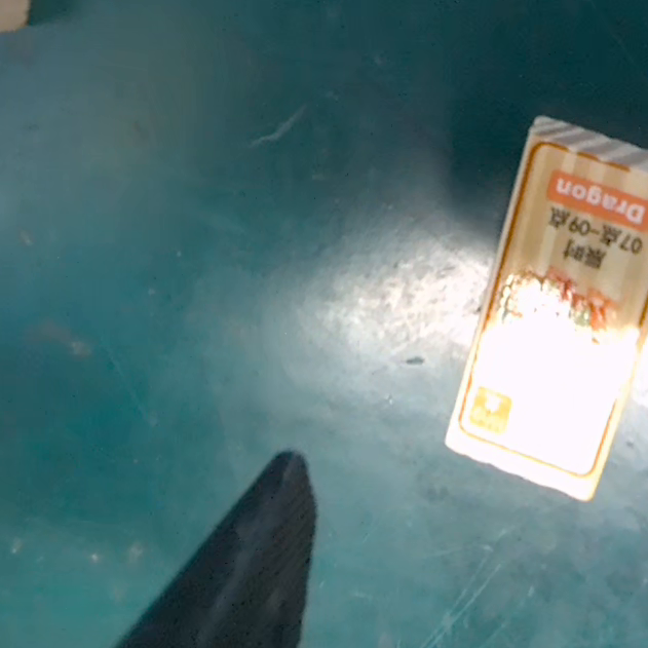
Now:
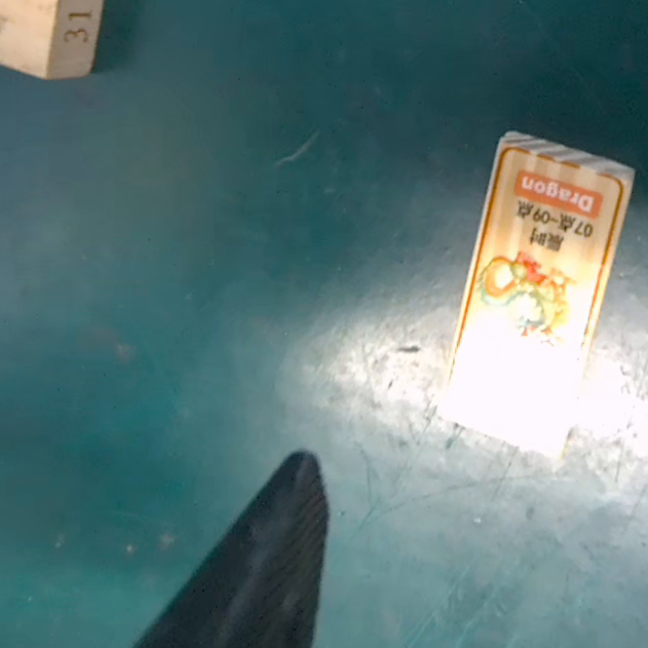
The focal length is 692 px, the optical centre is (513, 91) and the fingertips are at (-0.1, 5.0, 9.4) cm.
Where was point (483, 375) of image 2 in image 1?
[501, 401]
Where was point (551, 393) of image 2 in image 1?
[582, 426]
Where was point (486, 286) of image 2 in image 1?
[508, 303]
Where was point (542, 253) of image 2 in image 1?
[579, 269]
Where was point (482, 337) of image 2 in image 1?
[501, 360]
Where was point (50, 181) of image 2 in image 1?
out of view
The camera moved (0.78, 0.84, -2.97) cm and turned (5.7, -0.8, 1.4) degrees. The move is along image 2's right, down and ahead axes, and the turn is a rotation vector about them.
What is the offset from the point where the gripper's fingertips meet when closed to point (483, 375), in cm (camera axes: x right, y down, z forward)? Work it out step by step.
Same point in image 1: (501, 401)
Lens distortion: small
With the camera's turn undone = (501, 401) rotated by (-5.7, 0.8, -1.4) degrees = (519, 488)
Disparity in y = 488 - 375 = 113 px
Pixels from centre = 488 - 91 = 397 px
Depth = (focal length * move down - pixels from centre * move ahead) / disparity = (692 * 0.84 - 397 * (-2.97)) / 113 = (581.28 - (-1179.09)) / 113 = 1760.37 / 113 = 15.6 cm
Right of the camera: about -0.7 cm
Down from the camera: about 6.0 cm
From the fingertips = (right, down, depth) - fingertips = (-0.7, 6.0, 15.6) - (-0.1, 5.0, 9.4) = (-0.6, 1.0, 6.2) cm
Would closing now pinch that exact spot? no
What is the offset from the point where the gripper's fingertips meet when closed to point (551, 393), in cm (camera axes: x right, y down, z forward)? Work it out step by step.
Same point in image 1: (582, 426)
Lens distortion: small
With the camera's turn undone = (582, 426) rotated by (-5.7, 0.8, -1.4) degrees = (605, 514)
Disparity in y = 514 - 393 = 121 px
Pixels from centre = 514 - 91 = 423 px
Depth = (focal length * move down - pixels from centre * move ahead) / disparity = (692 * 0.84 - 423 * (-2.97)) / 121 = (581.28 - (-1256.31)) / 121 = 1837.59 / 121 = 15.2 cm
Right of the camera: about 0.8 cm
Down from the camera: about 6.2 cm
From the fingertips = (right, down, depth) - fingertips = (0.8, 6.2, 15.2) - (-0.1, 5.0, 9.4) = (0.9, 1.2, 5.8) cm
Would closing now pinch that exact spot? no
